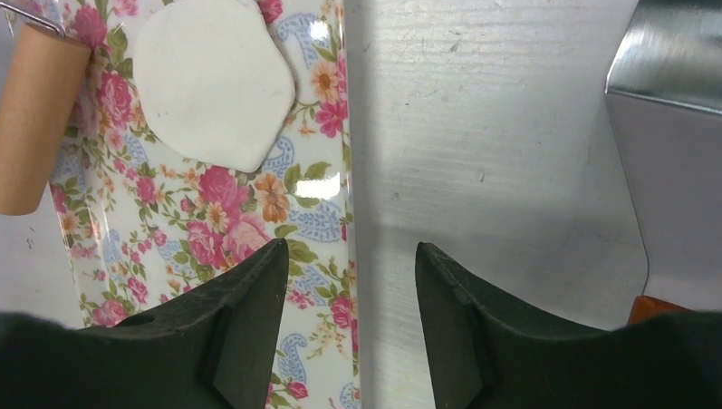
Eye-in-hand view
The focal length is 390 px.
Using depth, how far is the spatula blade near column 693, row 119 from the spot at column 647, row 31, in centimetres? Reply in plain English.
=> About 3 cm, straight-line.
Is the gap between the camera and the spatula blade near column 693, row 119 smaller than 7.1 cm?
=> nope
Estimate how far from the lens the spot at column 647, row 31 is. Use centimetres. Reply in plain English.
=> About 13 cm.
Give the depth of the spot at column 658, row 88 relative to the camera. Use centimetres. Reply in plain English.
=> The spot at column 658, row 88 sits about 13 cm away.
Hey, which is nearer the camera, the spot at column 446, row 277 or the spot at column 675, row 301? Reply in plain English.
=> The spot at column 446, row 277 is closest.
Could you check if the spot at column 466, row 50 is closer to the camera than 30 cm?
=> yep
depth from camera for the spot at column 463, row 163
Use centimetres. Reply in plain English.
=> Somewhere near 16 cm.
